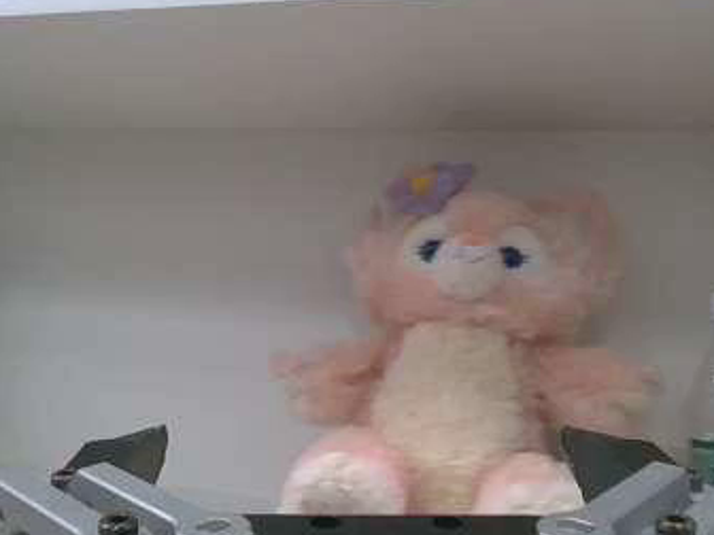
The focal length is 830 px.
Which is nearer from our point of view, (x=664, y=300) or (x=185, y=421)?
(x=664, y=300)

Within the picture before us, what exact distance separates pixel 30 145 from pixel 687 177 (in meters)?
0.601

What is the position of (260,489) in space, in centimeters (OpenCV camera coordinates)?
(-8.1, 18.5, 69.9)

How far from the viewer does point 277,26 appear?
0.533m

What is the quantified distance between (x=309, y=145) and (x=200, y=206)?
0.374 ft

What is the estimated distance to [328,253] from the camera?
71.7 cm

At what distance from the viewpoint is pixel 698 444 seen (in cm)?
52.4

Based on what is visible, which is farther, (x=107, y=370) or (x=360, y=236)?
(x=107, y=370)

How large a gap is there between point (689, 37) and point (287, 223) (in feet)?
1.174

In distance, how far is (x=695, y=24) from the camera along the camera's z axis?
492 mm

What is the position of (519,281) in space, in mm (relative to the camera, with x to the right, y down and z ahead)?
(109, 9, 563)

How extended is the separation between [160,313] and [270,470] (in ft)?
0.568

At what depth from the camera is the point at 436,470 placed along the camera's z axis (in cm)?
51.7

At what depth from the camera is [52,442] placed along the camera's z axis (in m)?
0.754

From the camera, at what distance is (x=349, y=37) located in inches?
21.25

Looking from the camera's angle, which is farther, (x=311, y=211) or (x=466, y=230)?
(x=311, y=211)

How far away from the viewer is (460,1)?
1.579ft

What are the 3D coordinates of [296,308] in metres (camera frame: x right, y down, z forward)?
(-0.052, 0.035, 0.716)

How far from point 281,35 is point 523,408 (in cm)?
29.0

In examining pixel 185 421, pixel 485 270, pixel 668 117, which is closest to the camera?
pixel 485 270

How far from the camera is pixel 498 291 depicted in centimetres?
55.9

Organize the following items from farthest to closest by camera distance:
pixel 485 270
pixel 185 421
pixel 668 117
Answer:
1. pixel 185 421
2. pixel 668 117
3. pixel 485 270

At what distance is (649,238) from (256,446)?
0.360 m
